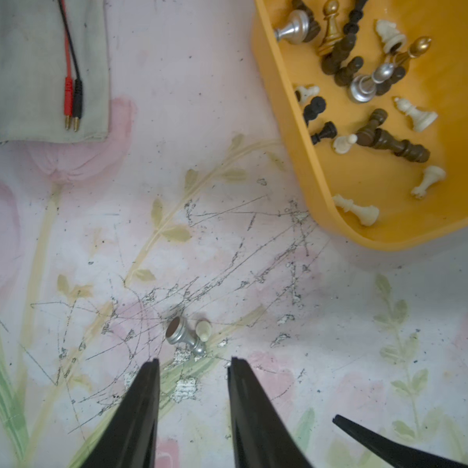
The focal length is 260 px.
Q1. How far off is the storage box @ (461, 82) from whoever took this picture? (in m) No need to be exact.
A1. Close to 0.22 metres.

Q2. You're trying to reach the grey cloth @ (19, 28). Move left or right?
A2. Pretty sure it's left.

Q3. How far sideways, vertically and forward or back is the gold pawn @ (334, 36) from the tool tip? (in m) No need to be exact.
A3. Roughly 0.13 metres to the right, 0.13 metres up and 0.23 metres forward.

Q4. Tell me which way, left or right, the TCP should go for the storage box @ (461, 82).
A4. right

